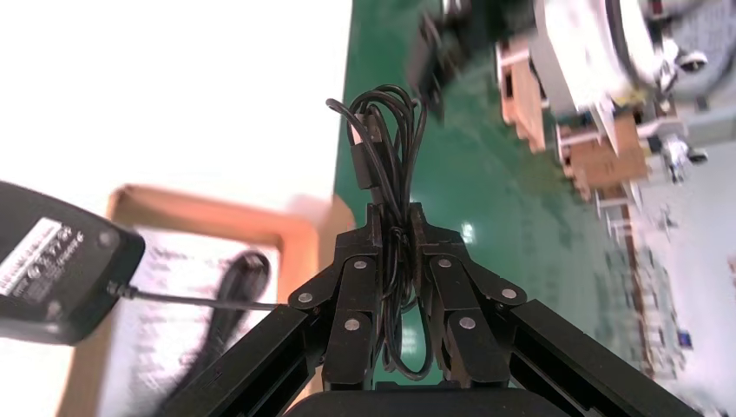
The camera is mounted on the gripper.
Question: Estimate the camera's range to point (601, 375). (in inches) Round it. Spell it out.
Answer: three inches

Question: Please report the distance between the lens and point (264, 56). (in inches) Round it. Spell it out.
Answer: eighteen inches

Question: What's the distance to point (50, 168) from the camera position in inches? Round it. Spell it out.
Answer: eleven inches

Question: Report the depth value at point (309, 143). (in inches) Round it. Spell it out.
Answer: twenty inches

